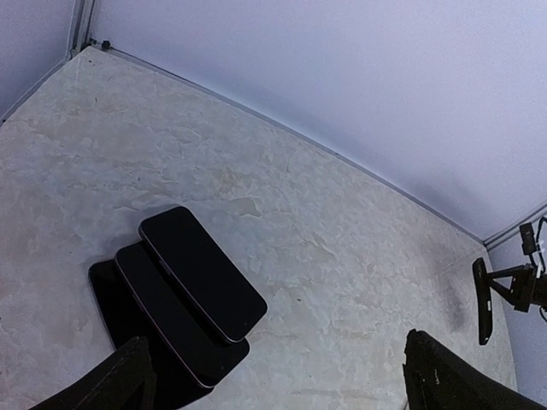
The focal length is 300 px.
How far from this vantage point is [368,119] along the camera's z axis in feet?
1.738

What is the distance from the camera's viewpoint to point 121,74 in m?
0.391

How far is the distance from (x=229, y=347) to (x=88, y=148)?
0.268 m

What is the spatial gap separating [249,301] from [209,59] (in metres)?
0.388

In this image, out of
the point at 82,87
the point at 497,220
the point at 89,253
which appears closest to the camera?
the point at 89,253

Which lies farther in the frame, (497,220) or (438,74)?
(497,220)

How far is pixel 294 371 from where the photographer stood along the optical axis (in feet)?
0.937

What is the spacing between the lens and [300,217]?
0.417m

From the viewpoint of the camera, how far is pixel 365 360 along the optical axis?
1.103ft

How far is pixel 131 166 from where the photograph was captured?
321 mm

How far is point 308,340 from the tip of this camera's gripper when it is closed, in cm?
24.7

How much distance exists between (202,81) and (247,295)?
379mm

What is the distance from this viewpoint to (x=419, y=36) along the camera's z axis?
0.391m

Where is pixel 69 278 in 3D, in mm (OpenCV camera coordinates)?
(-185, 66, 224)

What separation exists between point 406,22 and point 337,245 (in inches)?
14.22

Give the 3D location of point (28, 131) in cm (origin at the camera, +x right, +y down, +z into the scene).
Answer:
(-29.0, -8.8, 26.6)

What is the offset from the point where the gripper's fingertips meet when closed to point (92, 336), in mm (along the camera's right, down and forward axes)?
(-157, 61, 115)

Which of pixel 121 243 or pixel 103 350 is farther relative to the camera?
pixel 121 243

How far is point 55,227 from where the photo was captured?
0.783 ft

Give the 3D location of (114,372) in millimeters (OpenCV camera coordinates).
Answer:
(-46, 48, 70)

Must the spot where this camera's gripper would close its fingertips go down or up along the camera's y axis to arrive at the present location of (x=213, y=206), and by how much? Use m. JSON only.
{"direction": "up", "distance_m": 0.050}

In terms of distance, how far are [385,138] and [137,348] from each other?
57.2cm

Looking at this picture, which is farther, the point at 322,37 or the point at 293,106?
the point at 293,106

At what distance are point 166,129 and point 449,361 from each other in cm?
39.6

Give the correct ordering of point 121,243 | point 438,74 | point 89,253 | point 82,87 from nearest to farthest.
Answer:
point 89,253, point 121,243, point 82,87, point 438,74

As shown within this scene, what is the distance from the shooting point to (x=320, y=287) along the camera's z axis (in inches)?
14.45

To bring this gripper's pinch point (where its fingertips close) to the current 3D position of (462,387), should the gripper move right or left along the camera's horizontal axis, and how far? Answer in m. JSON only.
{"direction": "right", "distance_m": 0.047}
